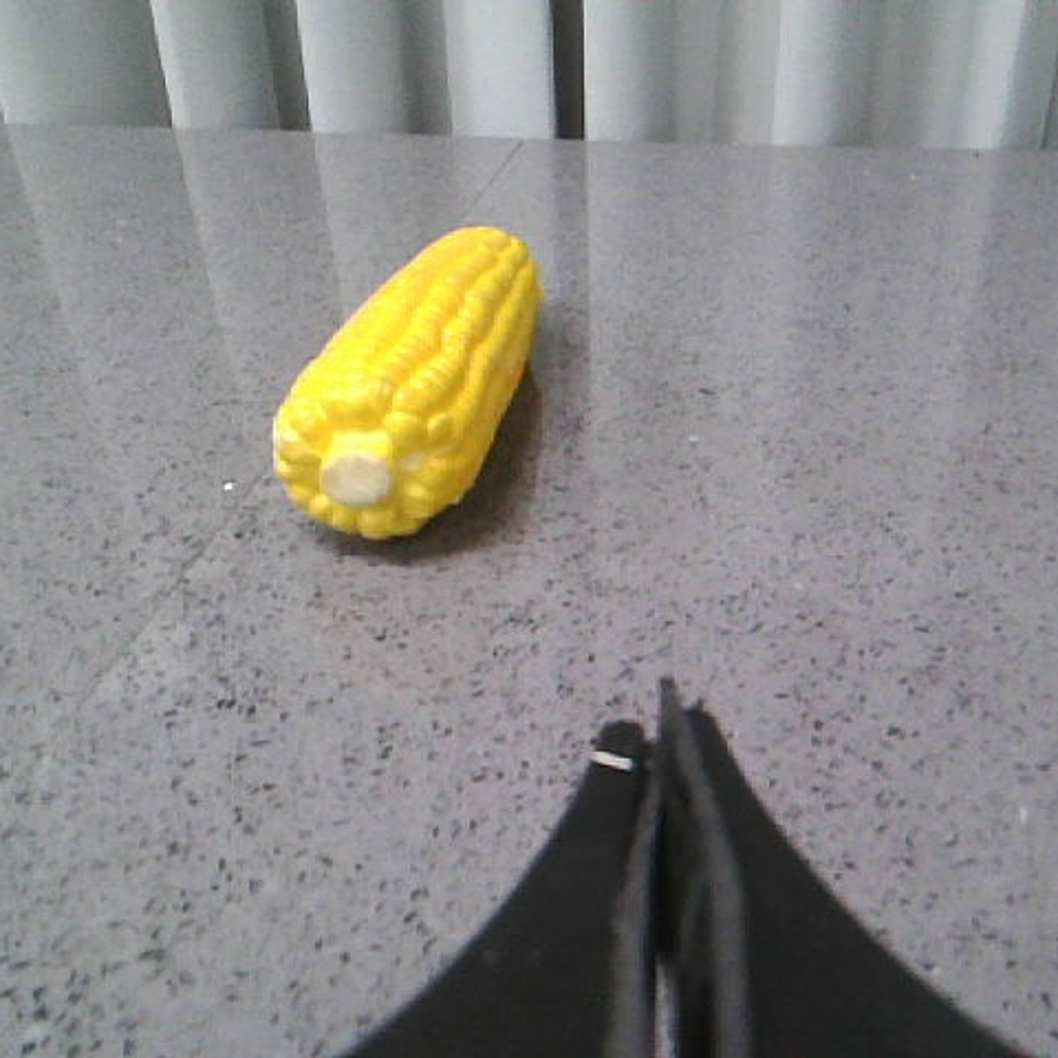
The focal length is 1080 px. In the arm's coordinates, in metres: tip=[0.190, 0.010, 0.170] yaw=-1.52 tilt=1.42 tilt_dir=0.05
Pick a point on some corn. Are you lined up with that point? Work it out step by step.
Corn: pixel (382, 428)
Where the gripper would land if it went straight down: below the picture
Offset right in the picture ≈ -0.064 m
Offset up in the picture ≈ 0.142 m
Picture right, in the arm's axes = (cos(yaw), sin(yaw)) = (cos(-1.52), sin(-1.52)) = (0.051, -0.999)
Picture up, in the arm's axes = (-sin(yaw), cos(yaw)) = (0.999, 0.051)
Move = offset right · picture right + offset up · picture up = -0.064 · (0.051, -0.999) + 0.142 · (0.999, 0.051) = (0.139, 0.071) m
New position = tip + move = (0.190, 0.010) + (0.139, 0.071) = (0.329, 0.081) m
Length of the move = √(0.139² + 0.071²) = 0.156 m
Lined up (within 0.02 m)? 0.156 ≥ 0.02, so no
